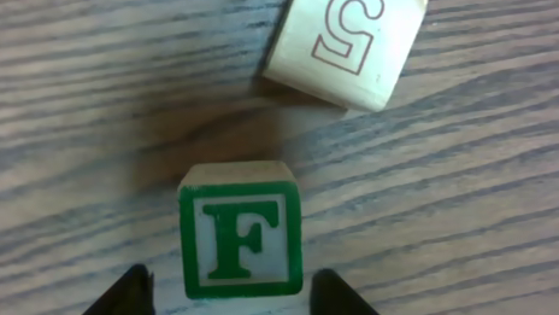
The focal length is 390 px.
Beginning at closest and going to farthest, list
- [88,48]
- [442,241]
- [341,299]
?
[341,299]
[88,48]
[442,241]

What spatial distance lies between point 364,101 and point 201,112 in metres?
0.051

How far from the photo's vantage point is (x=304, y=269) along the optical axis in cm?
13.3

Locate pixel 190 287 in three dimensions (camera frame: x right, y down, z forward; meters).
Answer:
(-0.022, 0.033, 0.097)

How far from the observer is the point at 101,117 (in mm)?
118

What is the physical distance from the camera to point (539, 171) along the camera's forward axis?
5.36 inches

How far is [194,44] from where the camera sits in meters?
0.118

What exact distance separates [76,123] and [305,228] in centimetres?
8.1

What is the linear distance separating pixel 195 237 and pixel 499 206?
102 mm

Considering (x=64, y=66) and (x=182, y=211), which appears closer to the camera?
(x=182, y=211)

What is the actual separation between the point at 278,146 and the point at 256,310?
56 mm

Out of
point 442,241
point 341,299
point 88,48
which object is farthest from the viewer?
point 442,241

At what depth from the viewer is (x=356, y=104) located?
9.8 cm

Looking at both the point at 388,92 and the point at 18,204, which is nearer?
the point at 388,92

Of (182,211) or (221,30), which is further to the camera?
(221,30)

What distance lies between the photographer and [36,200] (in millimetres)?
120

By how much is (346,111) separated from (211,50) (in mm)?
47

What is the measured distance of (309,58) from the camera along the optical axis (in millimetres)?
93

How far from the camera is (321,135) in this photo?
0.415 feet

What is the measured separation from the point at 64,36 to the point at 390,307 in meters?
0.138

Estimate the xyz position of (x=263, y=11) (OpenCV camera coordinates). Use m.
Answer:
(-0.005, -0.045, 0.119)

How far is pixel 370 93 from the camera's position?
95 mm

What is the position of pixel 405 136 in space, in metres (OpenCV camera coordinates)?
(0.040, -0.007, 0.130)
